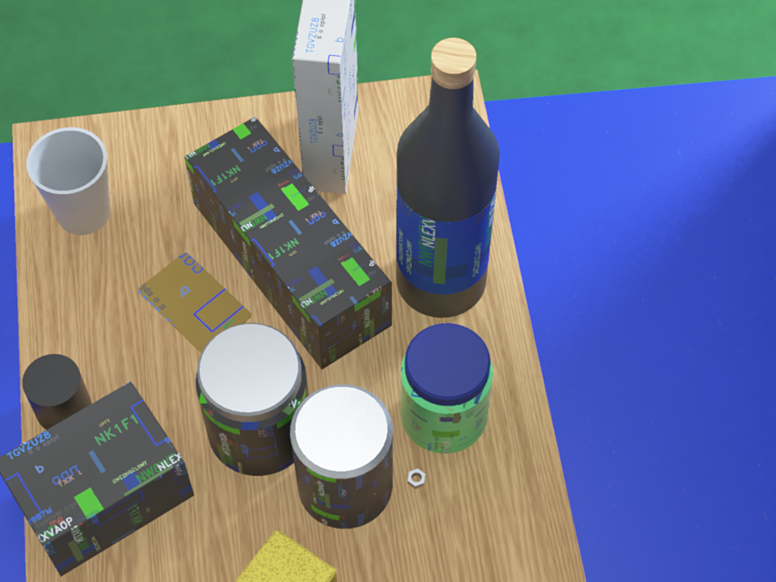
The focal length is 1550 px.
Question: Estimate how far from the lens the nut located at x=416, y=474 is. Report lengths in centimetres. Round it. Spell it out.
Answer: One hundred twenty-one centimetres

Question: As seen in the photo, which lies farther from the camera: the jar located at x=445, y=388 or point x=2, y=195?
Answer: Point x=2, y=195

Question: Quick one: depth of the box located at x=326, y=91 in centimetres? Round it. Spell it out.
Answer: One hundred twenty-two centimetres

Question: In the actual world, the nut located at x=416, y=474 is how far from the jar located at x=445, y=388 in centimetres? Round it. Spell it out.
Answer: Ten centimetres

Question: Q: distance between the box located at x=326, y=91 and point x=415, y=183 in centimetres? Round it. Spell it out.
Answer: Fourteen centimetres

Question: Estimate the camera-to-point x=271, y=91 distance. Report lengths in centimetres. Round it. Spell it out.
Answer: Two hundred seventeen centimetres

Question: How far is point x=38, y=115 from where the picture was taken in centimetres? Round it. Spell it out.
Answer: Two hundred fifteen centimetres

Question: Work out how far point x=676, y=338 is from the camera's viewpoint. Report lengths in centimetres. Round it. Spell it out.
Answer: One hundred twenty-eight centimetres

